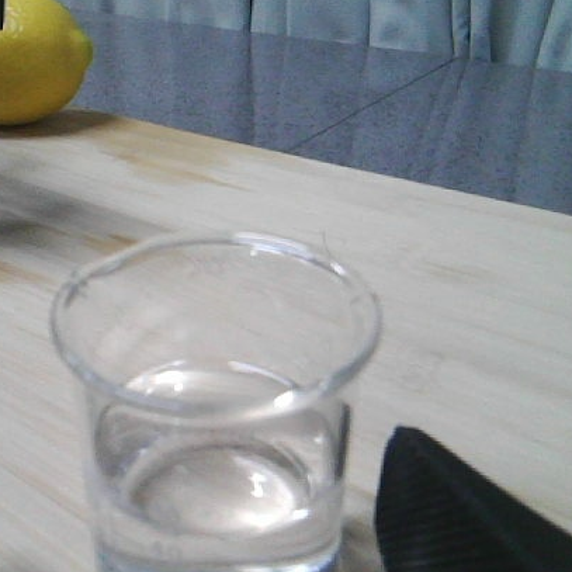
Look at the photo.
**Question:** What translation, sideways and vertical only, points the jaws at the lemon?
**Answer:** Left: 3 inches / up: 2 inches.

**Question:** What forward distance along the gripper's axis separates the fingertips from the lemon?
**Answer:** 10 inches.

